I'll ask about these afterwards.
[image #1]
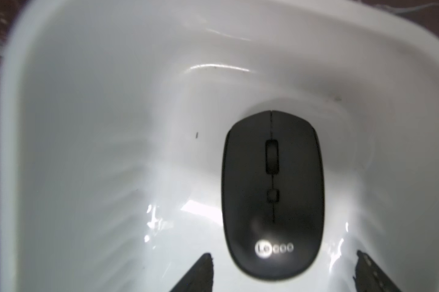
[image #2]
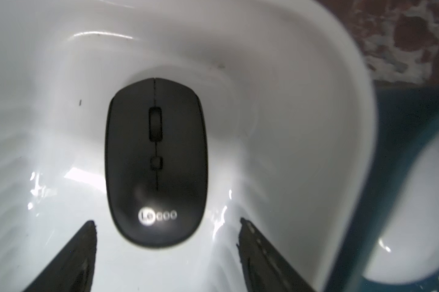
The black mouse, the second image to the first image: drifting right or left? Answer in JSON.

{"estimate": "right"}

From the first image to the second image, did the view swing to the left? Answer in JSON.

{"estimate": "no"}

